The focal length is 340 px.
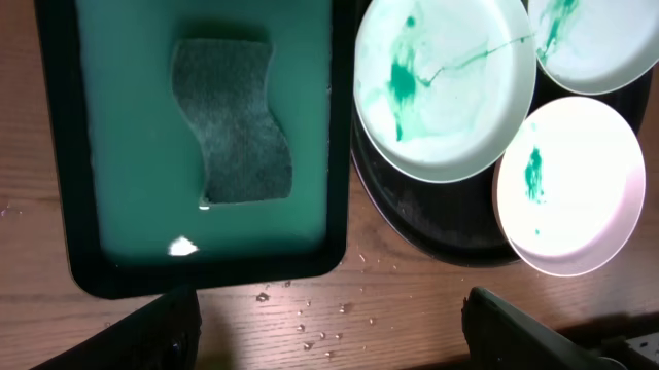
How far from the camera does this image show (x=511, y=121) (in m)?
0.32

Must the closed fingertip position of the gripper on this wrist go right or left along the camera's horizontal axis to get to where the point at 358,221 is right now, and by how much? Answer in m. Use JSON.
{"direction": "right", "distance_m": 0.026}

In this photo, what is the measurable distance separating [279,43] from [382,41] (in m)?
0.09

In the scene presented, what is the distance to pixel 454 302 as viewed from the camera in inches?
14.45

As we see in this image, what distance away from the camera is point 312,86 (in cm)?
26.7

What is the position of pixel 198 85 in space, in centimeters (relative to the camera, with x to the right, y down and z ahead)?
(-8.9, -6.7, 22.2)

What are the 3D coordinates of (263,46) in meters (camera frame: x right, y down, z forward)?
(-0.047, -0.095, 0.228)

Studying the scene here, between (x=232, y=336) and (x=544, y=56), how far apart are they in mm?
400

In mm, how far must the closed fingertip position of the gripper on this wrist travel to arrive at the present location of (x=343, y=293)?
238

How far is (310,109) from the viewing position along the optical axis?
10.63 inches

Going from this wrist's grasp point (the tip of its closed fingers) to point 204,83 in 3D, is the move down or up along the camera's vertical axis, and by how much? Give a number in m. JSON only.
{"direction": "up", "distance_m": 0.102}

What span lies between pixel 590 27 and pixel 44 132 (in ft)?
1.58

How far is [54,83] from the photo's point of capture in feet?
0.68

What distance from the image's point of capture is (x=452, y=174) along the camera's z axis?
311mm

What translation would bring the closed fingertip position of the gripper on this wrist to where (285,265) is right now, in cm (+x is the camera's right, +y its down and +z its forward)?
(-3.7, 3.2, 17.8)

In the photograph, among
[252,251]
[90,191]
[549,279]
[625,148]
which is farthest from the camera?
[549,279]

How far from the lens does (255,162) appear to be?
0.788 ft

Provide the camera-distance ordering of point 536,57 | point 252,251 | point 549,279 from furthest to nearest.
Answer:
point 549,279 → point 536,57 → point 252,251

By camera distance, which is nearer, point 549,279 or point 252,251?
point 252,251

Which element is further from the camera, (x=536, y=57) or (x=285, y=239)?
(x=536, y=57)

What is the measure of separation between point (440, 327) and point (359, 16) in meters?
0.32

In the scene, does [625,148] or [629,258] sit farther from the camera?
[629,258]

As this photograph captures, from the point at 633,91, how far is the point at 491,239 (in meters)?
0.23

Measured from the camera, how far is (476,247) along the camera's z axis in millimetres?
351

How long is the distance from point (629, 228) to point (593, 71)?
0.17m

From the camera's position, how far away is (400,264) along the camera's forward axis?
33.6cm

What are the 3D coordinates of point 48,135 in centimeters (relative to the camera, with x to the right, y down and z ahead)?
(-19.2, -3.4, 22.4)
